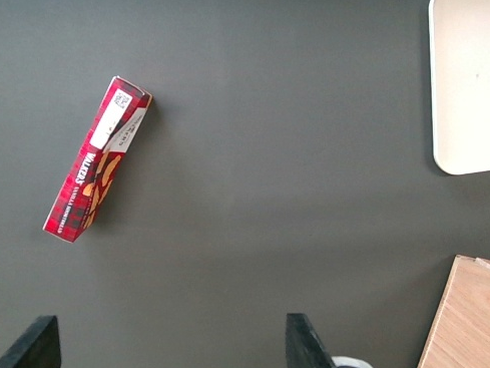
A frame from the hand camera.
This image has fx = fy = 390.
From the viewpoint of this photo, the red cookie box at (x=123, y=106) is forty-four centimetres away.
